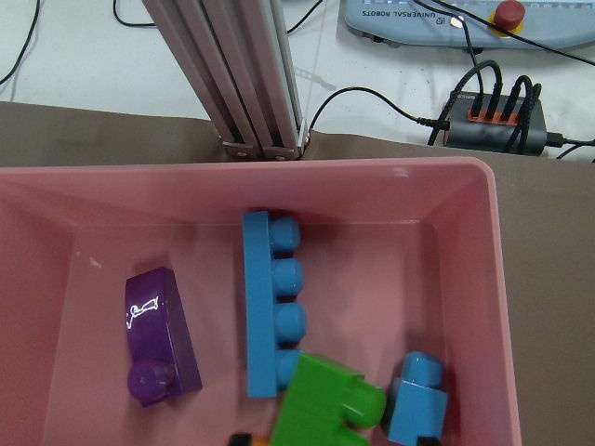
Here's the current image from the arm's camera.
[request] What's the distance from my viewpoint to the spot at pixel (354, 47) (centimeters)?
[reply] That's 51.6 centimeters.
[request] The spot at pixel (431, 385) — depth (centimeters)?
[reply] Roughly 28.2 centimeters.
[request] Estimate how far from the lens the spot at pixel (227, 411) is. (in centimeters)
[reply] About 31.5 centimeters from the camera.
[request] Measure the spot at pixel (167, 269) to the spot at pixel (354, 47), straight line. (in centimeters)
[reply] That's roughly 35.0 centimeters.
